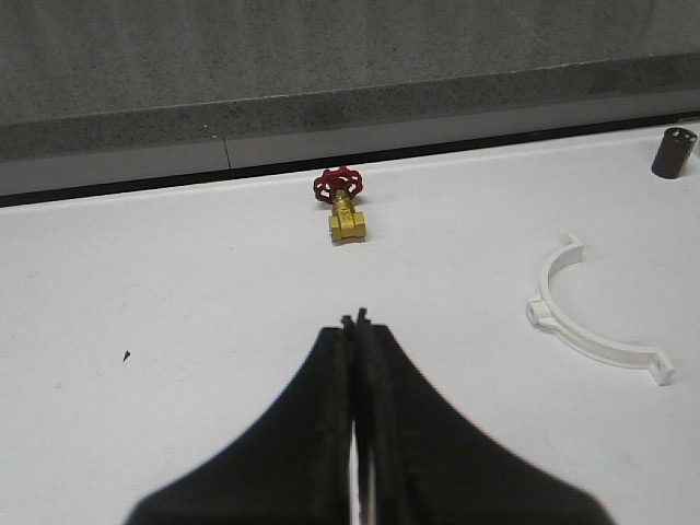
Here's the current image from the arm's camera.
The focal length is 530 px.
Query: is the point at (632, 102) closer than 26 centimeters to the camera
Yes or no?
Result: no
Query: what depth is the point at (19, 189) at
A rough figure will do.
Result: 59 centimeters
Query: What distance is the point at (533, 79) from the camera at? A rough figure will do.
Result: 58 centimeters
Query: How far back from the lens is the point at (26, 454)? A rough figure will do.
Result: 37 centimeters
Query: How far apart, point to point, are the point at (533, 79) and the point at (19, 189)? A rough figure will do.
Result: 57 centimeters
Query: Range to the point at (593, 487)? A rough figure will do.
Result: 34 centimeters
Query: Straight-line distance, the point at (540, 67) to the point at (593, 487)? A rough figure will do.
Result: 42 centimeters
